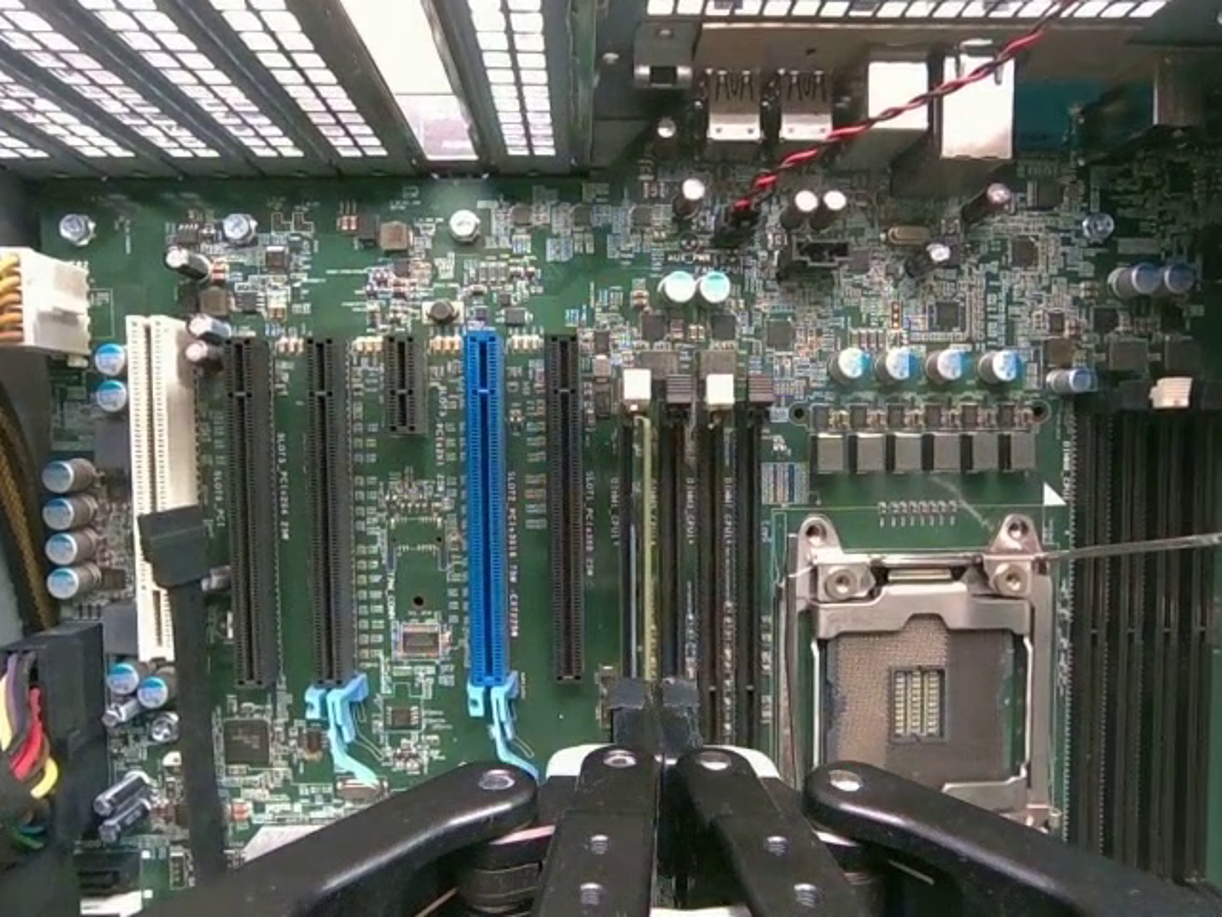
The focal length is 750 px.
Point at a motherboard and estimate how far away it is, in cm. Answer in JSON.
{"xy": [524, 444], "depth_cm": 20.1}
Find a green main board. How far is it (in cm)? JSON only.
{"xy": [575, 253], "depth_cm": 20.0}
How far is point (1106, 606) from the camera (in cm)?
20.8
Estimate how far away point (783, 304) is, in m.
0.202
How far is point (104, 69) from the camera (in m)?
0.139
